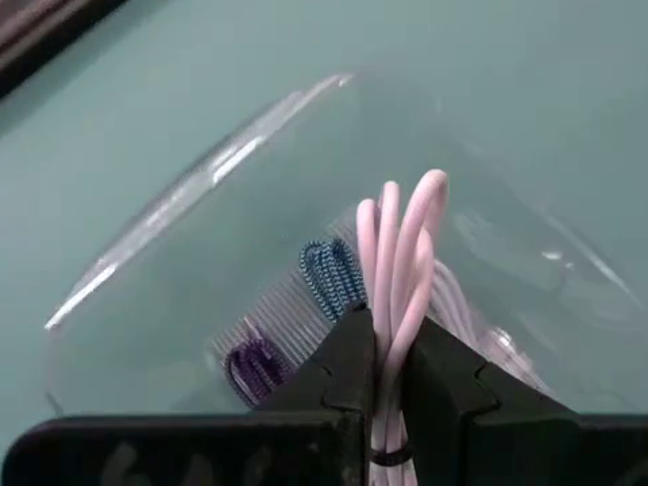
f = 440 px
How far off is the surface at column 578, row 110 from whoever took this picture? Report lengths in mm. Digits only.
235

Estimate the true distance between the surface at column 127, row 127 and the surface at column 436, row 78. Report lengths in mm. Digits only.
184

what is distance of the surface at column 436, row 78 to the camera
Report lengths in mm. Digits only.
248

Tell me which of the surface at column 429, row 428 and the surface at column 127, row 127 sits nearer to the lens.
surface at column 429, row 428

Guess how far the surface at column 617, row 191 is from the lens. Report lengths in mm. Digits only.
225

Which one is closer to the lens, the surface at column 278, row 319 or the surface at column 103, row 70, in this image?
surface at column 278, row 319

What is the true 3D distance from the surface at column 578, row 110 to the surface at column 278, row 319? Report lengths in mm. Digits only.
201

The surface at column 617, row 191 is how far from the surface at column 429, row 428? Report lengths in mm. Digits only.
217

